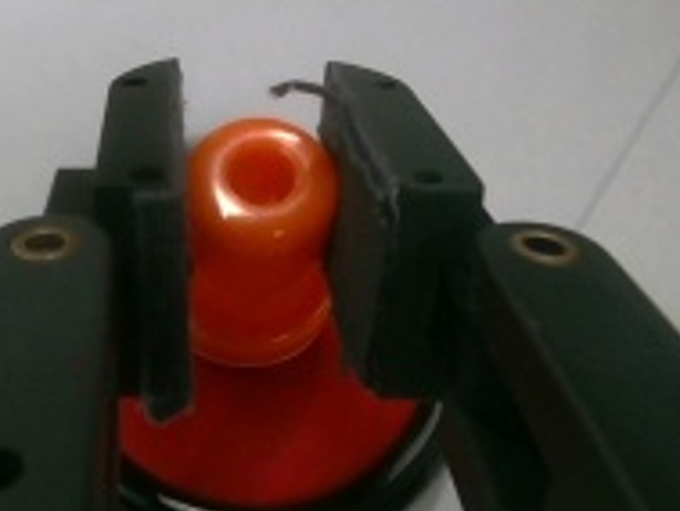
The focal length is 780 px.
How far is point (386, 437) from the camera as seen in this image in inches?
4.50

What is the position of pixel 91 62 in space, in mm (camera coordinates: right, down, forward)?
(-51, -40, 154)

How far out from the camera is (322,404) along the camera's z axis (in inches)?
4.50

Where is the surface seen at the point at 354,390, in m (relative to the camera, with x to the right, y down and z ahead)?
(0.001, 0.019, 0.113)

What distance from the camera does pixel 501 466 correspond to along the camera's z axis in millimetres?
75

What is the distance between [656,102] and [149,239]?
13.2 cm

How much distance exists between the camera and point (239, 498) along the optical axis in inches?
4.16

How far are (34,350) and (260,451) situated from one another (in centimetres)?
5.7

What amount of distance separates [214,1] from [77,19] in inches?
1.20

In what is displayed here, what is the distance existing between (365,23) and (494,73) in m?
0.029

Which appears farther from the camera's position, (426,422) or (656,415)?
(426,422)

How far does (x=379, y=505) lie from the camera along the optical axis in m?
0.110

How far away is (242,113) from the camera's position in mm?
154

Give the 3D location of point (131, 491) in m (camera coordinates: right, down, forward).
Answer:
(-0.028, 0.031, 0.103)

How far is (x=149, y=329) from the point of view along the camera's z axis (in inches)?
3.10

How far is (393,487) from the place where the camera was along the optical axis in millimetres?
111

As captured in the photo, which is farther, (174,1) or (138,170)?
(174,1)

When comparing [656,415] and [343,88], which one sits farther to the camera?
[343,88]

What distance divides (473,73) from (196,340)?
94 mm

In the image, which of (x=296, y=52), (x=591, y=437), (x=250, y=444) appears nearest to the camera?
(x=591, y=437)

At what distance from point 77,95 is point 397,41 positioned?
69 mm

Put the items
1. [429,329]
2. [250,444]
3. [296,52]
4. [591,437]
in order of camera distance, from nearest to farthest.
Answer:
[591,437], [429,329], [250,444], [296,52]

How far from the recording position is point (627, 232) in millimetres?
155
